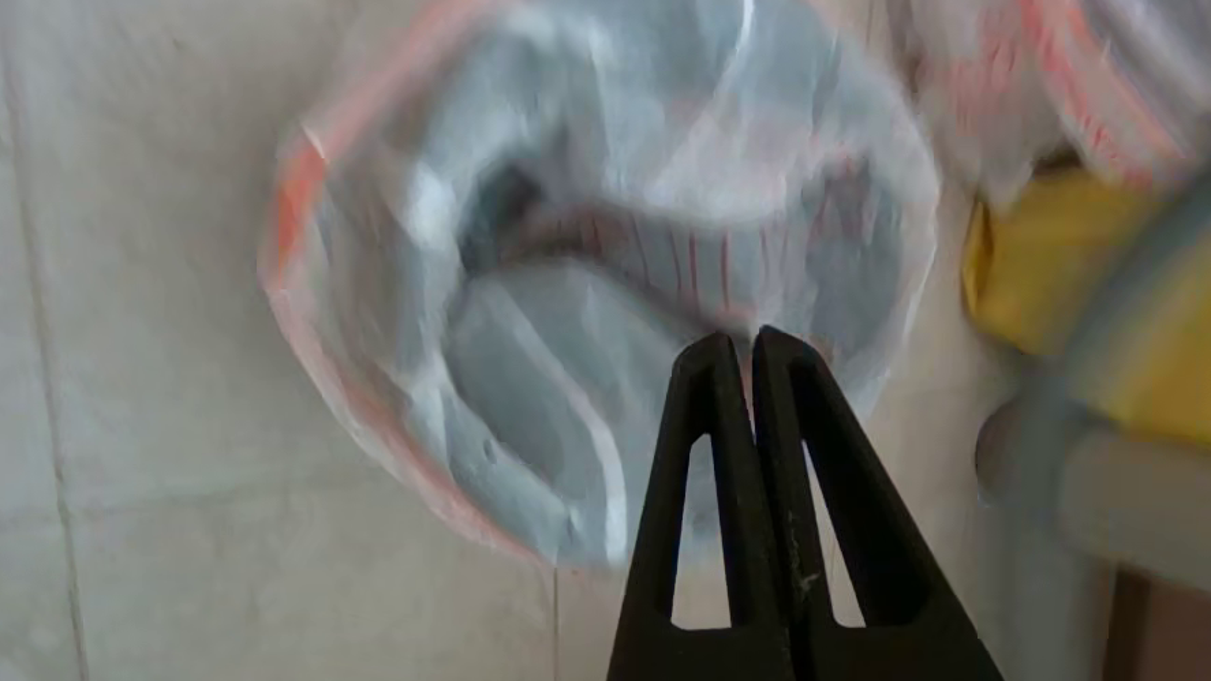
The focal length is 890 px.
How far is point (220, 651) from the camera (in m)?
0.549
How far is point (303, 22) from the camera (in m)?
0.513
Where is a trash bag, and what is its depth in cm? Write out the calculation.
Location: (601, 178)
Endpoints: (332, 406), (871, 61)
Apparent span = √((871 - 332)² + (406 - 61)²) = 640 px
Real span ≈ 25.8 cm
Distance = focal length × real span / apparent span = 890 × 25.8 / 640 = 35.9 cm
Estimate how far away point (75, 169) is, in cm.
46.5
